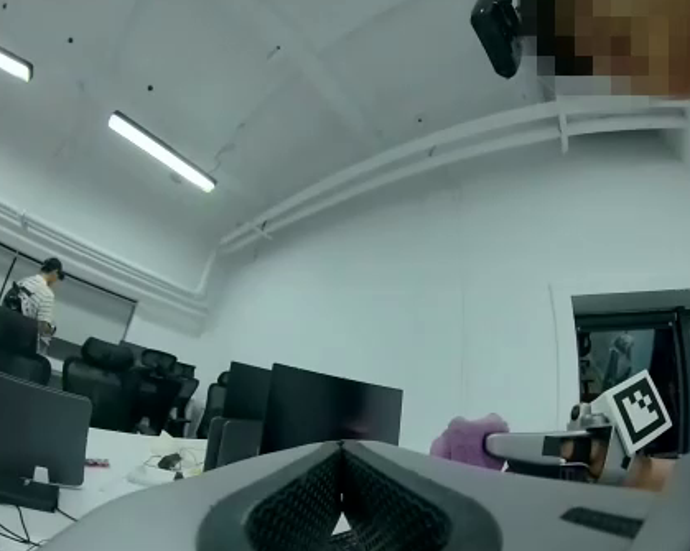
Find which of the surface at (193, 232) and the surface at (124, 232) lies farther from the camera.
surface at (193, 232)
Could you tell me how far apart the surface at (409, 338) and the surface at (320, 254) really are in meters? Leave out the unit.
1.38
The surface at (224, 168) and the monitor at (333, 408): which is further from the camera?
surface at (224, 168)
